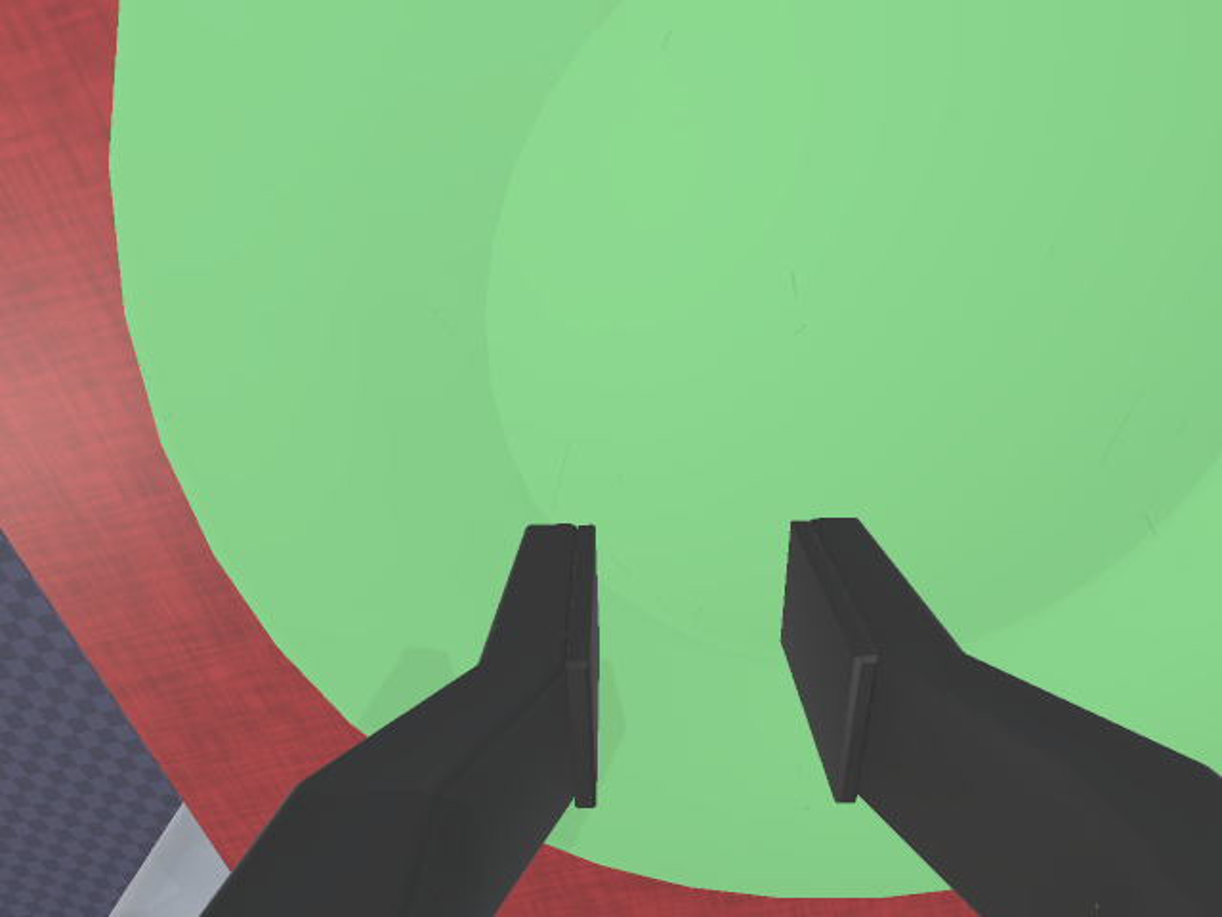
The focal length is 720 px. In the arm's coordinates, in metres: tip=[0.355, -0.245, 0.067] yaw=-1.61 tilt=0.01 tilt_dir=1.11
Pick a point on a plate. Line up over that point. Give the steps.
Plate: at (694, 358)
Going straight down, the gripper lands at: (669, 454)
Gap right in the image: about 0.004 m
Gap up in the image: about 0.019 m
Image right, in the arm's axes = (cos(yaw), sin(yaw)) = (cos(-1.61), sin(-1.61)) = (-0.039, -0.999)
Image up, in the arm's axes = (-sin(yaw), cos(yaw)) = (0.999, -0.039)
Move = gap right * image right + gap up * image up = 0.004 * (-0.039, -0.999) + 0.019 * (0.999, -0.039) = (0.019, -0.005) m
Target = tip + move = (0.355, -0.245) + (0.019, -0.005) = (0.374, -0.250) m
Distance to move = sqrt(0.019^2 + (-0.005)^2) = 0.01965 m
Lined up before the move (within 0.02 m)? 0.01965 < 0.02, so yes
